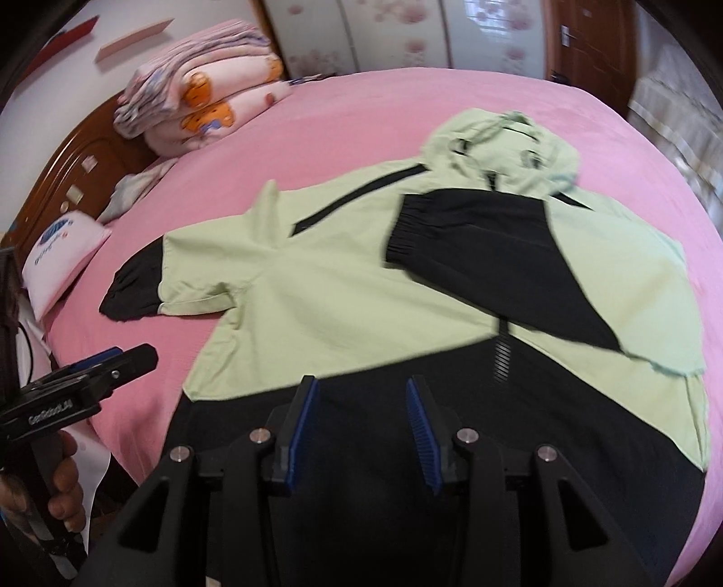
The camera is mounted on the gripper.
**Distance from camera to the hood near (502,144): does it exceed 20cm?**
Yes.

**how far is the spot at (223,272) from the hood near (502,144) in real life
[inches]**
18.0in.

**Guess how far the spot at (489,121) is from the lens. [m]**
0.385m.

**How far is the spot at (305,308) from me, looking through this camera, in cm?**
24.9cm.

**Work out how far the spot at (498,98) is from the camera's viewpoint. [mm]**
568mm.

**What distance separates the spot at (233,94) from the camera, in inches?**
30.9in.

